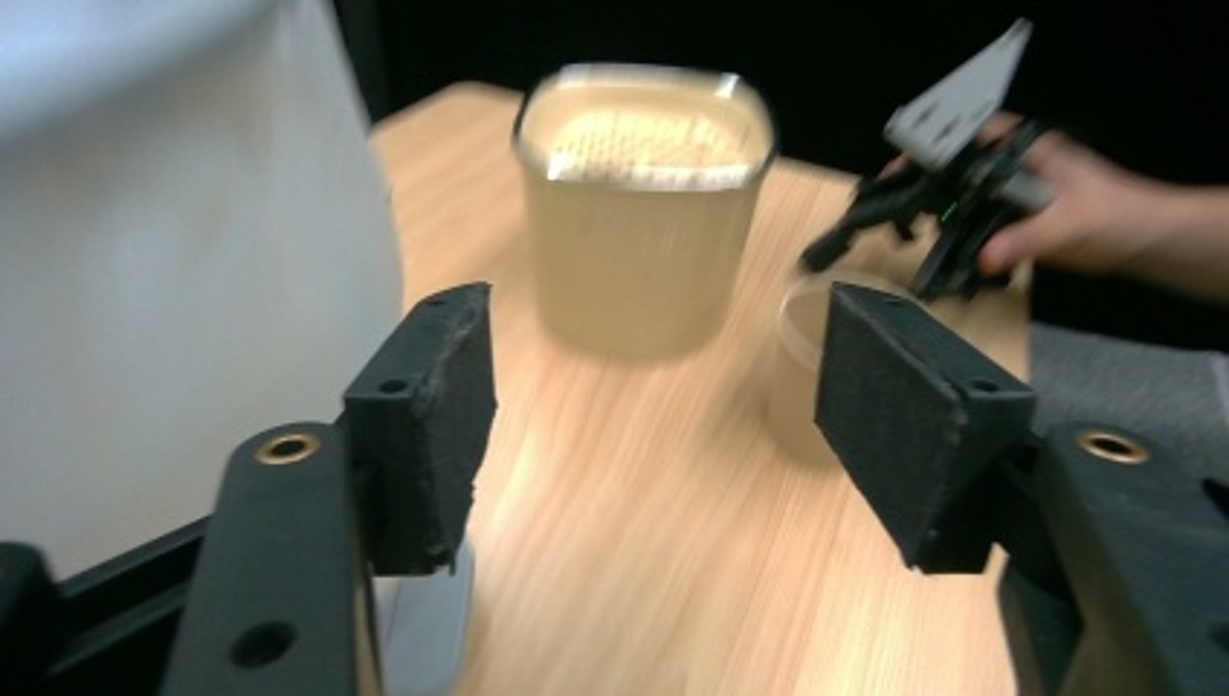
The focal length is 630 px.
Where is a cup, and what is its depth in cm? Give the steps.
Location: (642, 137)
Edge pixels: (644, 65), (644, 358)
Apparent size = 358 - 65 = 293 px
True size ≈ 19.5 cm
Distance = focal length · true size / apparent size = 630 · 19.5 / 293 = 41.9 cm
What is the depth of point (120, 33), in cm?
8.9
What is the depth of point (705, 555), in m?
0.302
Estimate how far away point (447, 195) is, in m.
0.540
